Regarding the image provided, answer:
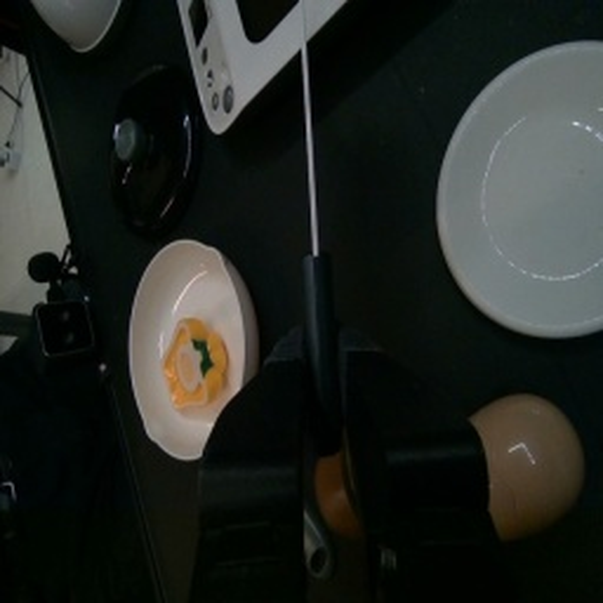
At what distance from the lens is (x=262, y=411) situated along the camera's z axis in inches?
3.28

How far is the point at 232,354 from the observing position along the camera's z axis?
0.839ft

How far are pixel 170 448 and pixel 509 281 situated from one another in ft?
0.74

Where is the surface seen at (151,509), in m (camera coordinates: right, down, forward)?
(-0.128, 0.134, 0.311)

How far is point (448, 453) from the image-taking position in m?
0.07

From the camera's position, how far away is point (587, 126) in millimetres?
156

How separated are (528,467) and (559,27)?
0.15 meters

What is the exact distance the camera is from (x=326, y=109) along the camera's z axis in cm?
22.7

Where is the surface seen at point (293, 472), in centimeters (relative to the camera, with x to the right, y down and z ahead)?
(-0.2, 2.5, 7.2)

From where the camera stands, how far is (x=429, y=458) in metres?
0.07

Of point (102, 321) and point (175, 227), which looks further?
point (102, 321)

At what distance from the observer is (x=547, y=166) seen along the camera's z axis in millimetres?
163

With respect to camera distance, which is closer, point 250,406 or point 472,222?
point 250,406

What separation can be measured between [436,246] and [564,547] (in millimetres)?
116

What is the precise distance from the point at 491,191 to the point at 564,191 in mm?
29

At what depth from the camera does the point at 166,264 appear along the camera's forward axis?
10.59 inches

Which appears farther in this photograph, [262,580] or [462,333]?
[462,333]
